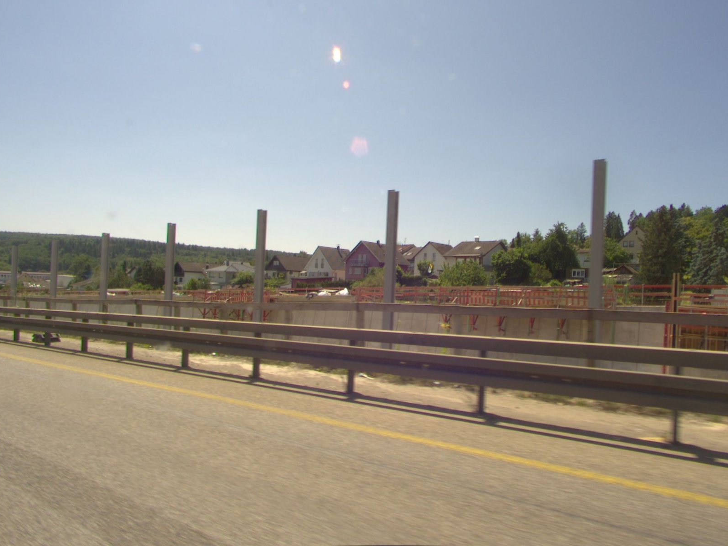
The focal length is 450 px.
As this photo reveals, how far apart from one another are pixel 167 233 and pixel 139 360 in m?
8.98

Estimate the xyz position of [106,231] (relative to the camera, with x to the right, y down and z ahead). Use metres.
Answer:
(-11.29, -1.74, 20.38)

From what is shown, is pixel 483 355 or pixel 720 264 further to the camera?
pixel 720 264

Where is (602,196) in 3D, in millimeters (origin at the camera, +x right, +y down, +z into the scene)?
(4809, -1477, 8788)

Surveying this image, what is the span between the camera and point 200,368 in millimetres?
8472

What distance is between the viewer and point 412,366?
3378cm

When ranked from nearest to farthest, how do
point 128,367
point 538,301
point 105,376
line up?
1. point 105,376
2. point 128,367
3. point 538,301

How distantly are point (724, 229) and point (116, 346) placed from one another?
57070 mm

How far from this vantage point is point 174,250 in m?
17.7

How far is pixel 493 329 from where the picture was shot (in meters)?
30.8

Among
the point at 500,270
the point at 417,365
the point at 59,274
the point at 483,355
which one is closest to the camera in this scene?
the point at 483,355

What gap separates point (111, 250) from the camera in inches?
808

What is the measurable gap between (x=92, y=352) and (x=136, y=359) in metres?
1.80

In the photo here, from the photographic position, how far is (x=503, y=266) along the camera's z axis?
76.2 meters

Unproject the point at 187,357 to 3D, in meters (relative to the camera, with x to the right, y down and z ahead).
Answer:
(-3.39, 1.58, 8.83)

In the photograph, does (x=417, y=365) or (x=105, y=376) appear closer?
(x=105, y=376)

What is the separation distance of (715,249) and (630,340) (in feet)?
99.2

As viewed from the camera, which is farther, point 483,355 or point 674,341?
point 674,341

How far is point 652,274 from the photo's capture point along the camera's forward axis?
46323 millimetres

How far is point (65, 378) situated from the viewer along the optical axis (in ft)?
24.9

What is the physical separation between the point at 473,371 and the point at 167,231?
71.2 feet

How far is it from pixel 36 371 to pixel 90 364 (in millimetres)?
884

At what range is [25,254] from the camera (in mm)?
26175
